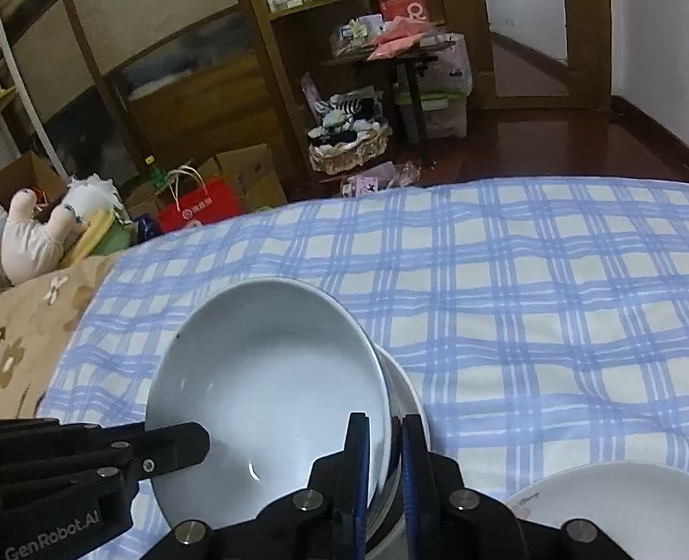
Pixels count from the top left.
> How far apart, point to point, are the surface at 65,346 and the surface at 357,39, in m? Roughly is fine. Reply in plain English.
The direct distance between the surface at 65,346 and the surface at 357,39 works out to 1.17m.
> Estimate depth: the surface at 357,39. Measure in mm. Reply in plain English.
The estimated depth of the surface at 357,39 from the camera is 1082mm.
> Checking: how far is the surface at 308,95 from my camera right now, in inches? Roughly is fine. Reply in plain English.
The distance between the lens and the surface at 308,95 is 52in.
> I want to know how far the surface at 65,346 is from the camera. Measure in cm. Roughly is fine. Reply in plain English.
Looking through the camera, the surface at 65,346 is about 41cm away.
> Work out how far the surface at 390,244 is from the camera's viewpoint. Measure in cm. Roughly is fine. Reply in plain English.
From where the picture was taken, the surface at 390,244 is about 36cm away.
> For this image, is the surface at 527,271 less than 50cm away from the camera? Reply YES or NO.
YES
